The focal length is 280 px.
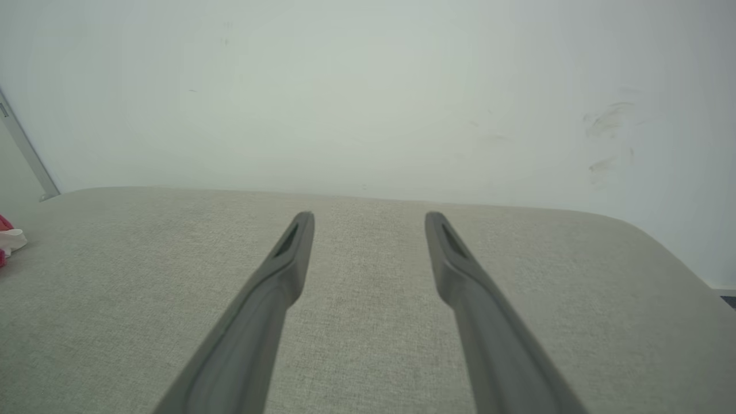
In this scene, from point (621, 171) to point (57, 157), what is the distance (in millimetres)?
1439

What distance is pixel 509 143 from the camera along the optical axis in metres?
0.56

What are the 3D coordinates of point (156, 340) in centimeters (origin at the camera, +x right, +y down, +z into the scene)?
(-18.8, 12.3, 24.5)

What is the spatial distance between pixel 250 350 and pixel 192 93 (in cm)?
71.6

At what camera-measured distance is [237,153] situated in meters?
0.67

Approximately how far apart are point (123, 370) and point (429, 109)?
571 mm

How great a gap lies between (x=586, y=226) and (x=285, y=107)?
58.6 centimetres

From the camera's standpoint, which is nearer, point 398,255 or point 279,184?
point 398,255

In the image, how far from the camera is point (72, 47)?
0.61m

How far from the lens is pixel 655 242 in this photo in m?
0.39

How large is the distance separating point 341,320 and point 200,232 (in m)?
0.25

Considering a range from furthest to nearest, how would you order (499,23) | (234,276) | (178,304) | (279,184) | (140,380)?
(279,184), (499,23), (234,276), (178,304), (140,380)

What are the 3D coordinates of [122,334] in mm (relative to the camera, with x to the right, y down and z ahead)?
(-226, 121, 250)

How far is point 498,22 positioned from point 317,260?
49.6 cm

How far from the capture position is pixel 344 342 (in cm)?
24.2

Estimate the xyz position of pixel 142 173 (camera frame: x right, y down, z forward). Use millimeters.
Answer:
(-605, -82, 744)

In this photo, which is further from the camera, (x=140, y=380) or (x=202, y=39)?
(x=202, y=39)

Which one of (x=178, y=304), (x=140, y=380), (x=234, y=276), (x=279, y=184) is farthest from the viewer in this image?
(x=279, y=184)

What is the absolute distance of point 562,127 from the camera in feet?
1.76

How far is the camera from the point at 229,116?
627mm

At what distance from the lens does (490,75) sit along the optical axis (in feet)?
1.69

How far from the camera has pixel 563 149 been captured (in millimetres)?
554

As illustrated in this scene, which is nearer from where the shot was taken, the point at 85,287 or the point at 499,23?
the point at 85,287
